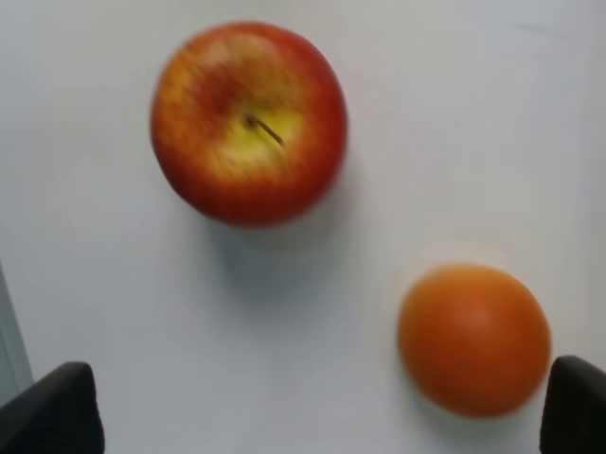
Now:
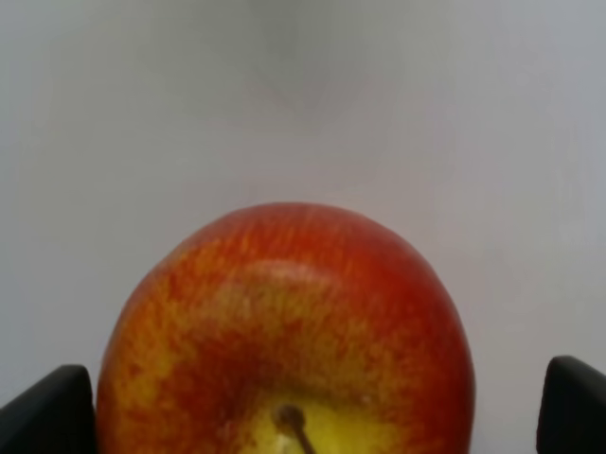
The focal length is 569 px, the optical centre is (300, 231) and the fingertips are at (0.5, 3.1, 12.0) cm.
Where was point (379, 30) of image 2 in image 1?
out of view
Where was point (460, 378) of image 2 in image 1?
[334, 97]
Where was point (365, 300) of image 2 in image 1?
[282, 50]
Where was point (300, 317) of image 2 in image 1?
[251, 56]
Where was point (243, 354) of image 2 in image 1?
[225, 76]
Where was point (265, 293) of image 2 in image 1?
[235, 45]
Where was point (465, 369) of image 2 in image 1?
[337, 94]
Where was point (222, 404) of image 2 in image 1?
[216, 104]
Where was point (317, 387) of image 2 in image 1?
[261, 97]
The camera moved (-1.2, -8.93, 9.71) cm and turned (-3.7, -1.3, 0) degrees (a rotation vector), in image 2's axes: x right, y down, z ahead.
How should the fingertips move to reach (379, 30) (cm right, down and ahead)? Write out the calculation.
Same point in image 1: out of view, so can't triangulate
Estimated depth ≈ 15.4 cm
Right of the camera = (x − centre x) × depth ÷ focal length = (379 − 300) × 15.4 ÷ 569 = 2.1 cm
Down from the camera = (y − centre y) × depth ÷ focal length = (30 − 231) × 15.4 ÷ 569 = -5.4 cm
From the fingertips = (right, down, depth) − fingertips = (2.1, -5.4, 15.4) − (0.5, 3.1, 12.0) = (1.6, -8.5, 3.4) cm
Between the fingers? no
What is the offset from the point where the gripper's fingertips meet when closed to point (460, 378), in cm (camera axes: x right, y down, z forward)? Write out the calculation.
Same point in image 1: (334, 97)
Lens distortion: small
Without the rotation = (334, 97) rotated by (3.7, 1.3, 0) degrees = (348, 57)
Parallax in y = 57 − 378 = -321 px
Pixels from centre = 57 − 231 = -174 px
Depth = (focal length × move down − pixels from centre × move ahead) ÷ parallax = (569 × (-8.93) − (-174) × 9.71) ÷ (-321) = (-5081.17 − (-1689.54)) ÷ (-321) = -3391.63 ÷ (-321) = 10.6 cm
Right of the camera = (x − centre x) × depth ÷ focal length = (460 − 300) × 10.6 ÷ 569 = 3.0 cm
Down from the camera = (y − centre y) × depth ÷ focal length = (378 − 231) × 10.6 ÷ 569 = 2.7 cm
From the fingertips = (right, down, depth) − fingertips = (3.0, 2.7, 10.6) − (0.5, 3.1, 12.0) = (2.5, -0.4, -1.4) cm
Between the fingers? maybe
